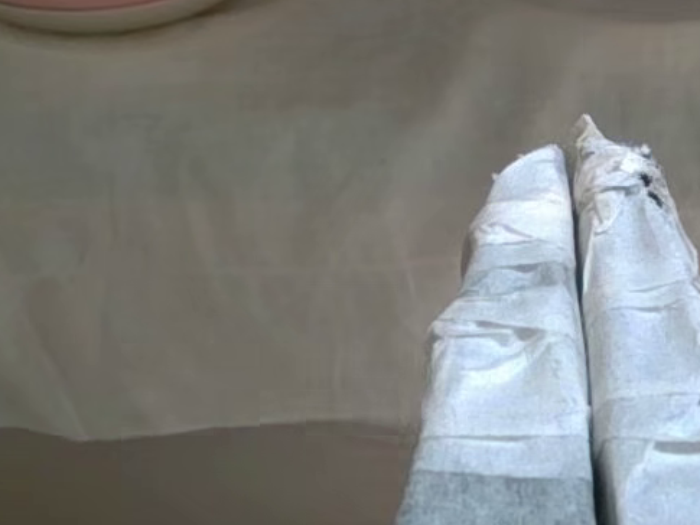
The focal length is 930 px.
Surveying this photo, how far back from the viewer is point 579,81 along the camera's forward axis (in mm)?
440

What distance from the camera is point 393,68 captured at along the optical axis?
46.1 centimetres

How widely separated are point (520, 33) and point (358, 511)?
0.423m

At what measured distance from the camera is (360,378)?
21.76 inches

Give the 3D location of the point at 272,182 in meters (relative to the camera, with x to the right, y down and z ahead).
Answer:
(-0.037, -0.040, 0.475)

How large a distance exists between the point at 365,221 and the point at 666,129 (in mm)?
159

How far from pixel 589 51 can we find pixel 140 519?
1.726 feet

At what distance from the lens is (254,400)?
1.842ft

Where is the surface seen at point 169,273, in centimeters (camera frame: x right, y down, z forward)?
(-9.1, 0.5, 50.8)

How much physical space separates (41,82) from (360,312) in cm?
19.6

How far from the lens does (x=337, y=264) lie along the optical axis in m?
0.499

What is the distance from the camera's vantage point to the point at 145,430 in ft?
1.944

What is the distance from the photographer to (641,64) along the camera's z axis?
1.422 feet

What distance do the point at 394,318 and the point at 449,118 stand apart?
0.122m

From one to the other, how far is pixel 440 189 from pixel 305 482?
321mm

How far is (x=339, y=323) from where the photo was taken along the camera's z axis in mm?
525

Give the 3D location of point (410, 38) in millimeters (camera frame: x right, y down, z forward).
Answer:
(32, -113, 465)

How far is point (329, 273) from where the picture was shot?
50.4 cm
